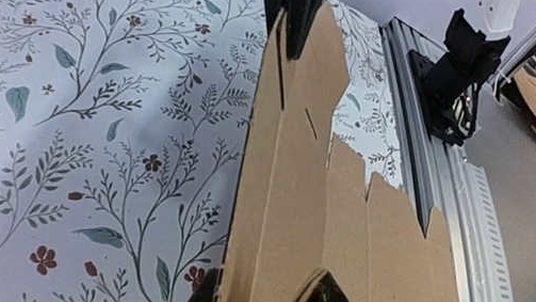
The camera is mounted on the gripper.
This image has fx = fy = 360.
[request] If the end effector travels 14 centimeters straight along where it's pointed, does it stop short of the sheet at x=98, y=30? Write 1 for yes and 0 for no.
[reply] 1
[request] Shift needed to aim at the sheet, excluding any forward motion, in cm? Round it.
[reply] left by 16, up by 1
